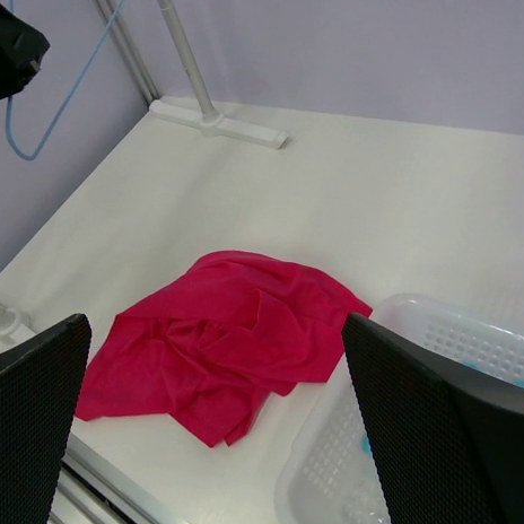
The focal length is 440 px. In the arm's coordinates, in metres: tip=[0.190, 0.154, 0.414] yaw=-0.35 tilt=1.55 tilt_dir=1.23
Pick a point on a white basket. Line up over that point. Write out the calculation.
White basket: at (329, 492)
Spot straight below the gripper: (339, 516)
Gap right in the picture ≈ -0.006 m
Gap up in the picture ≈ 0.019 m
Picture right, in the arm's axes = (cos(yaw), sin(yaw)) = (cos(-0.35), sin(-0.35)) = (0.939, -0.343)
Picture up, in the arm's axes = (-sin(yaw), cos(yaw)) = (0.343, 0.939)
Move = gap right × picture right + gap up × picture up = -0.006 × (0.939, -0.343) + 0.019 × (0.343, 0.939) = (0.001, 0.020) m
Target = tip + move = (0.190, 0.154) + (0.001, 0.020) = (0.191, 0.174) m
Length of the move = √(0.001² + 0.020²) = 0.02002 m
Lined up to begin with (within 0.02 m)? 0.02002 ≥ 0.02, so no
